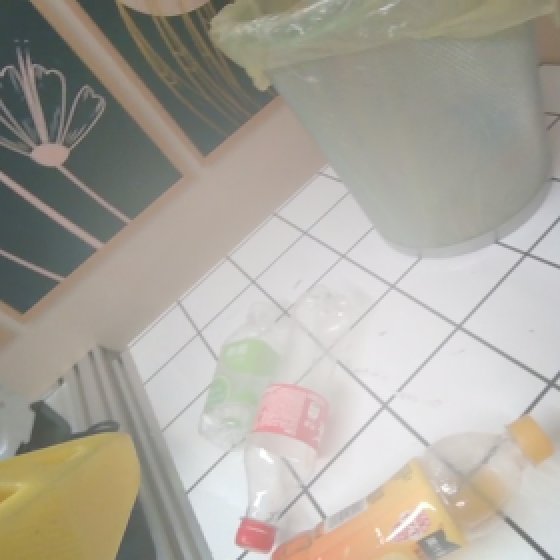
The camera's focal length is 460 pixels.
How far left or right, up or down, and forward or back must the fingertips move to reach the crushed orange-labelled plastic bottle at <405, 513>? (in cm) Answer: 3.4 centimeters to the right, then 18.1 centimeters down, then 12.3 centimeters forward
